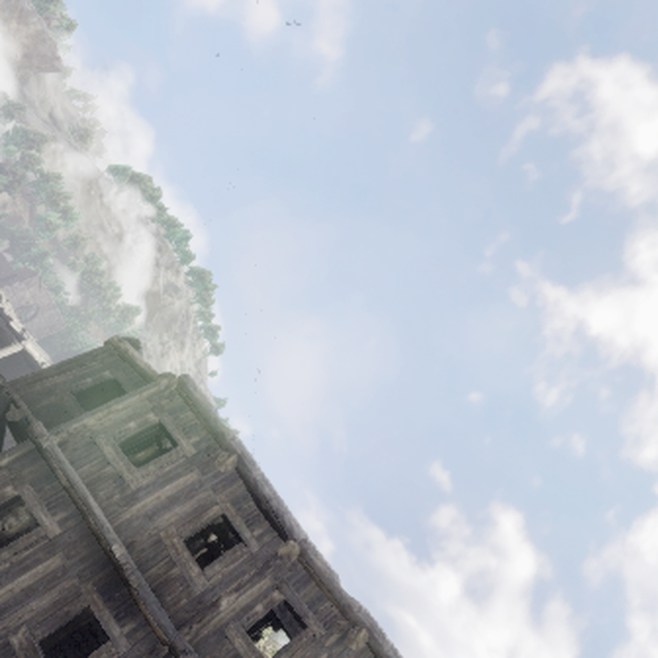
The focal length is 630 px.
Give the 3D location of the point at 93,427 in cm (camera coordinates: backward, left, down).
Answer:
(-1327, 457, 201)

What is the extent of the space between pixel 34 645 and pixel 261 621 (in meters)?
9.15

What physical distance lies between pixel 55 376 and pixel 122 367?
1448mm

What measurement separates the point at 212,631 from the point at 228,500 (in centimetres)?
242

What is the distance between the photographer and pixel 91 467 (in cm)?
1289

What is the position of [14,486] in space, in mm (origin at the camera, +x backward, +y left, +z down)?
(-12328, 5598, 2910)

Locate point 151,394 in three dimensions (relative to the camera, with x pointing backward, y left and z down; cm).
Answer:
(-1391, 362, 143)

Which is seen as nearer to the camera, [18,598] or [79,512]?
[18,598]

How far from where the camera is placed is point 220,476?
13.4 metres

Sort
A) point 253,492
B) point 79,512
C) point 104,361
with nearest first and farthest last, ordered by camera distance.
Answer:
point 79,512, point 253,492, point 104,361

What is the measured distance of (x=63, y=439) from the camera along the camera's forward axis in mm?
13023

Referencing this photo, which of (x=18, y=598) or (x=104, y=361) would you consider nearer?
(x=18, y=598)

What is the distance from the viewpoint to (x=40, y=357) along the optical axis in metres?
35.1

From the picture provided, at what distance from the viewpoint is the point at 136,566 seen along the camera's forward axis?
12134 millimetres

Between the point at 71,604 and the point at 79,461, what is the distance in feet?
8.52

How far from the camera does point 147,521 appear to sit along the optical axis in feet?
41.4

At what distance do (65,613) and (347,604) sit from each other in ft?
16.5

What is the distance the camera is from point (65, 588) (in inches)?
463

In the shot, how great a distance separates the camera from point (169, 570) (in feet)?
40.4

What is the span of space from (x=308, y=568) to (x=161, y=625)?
284cm

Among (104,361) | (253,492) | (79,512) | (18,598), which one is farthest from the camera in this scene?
(104,361)

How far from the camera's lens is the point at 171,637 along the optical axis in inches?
457
